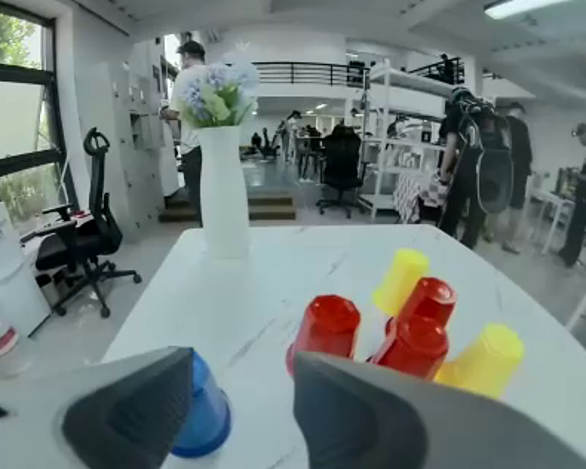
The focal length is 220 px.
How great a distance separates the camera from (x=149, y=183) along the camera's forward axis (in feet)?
7.579

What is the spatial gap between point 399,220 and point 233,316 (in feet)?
8.771

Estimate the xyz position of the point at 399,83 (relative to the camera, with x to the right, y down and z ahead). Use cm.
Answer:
(149.6, -198.9, 268.1)

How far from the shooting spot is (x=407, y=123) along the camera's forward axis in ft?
9.674

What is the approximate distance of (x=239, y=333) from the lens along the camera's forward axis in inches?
9.99

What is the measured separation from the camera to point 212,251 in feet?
1.353

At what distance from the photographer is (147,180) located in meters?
2.269

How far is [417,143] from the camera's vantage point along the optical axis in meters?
2.747

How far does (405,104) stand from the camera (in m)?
2.779

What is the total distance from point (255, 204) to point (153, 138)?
160.6cm

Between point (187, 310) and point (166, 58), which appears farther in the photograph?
point (166, 58)

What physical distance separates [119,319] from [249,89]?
1486 millimetres

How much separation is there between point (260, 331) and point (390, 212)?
3.232m

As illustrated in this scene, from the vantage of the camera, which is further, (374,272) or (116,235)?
(116,235)

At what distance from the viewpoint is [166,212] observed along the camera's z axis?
264.1 centimetres

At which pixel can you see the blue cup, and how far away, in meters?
(202, 411), 0.114 meters

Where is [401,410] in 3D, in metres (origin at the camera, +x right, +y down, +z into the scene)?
(0.031, 0.046, 0.050)
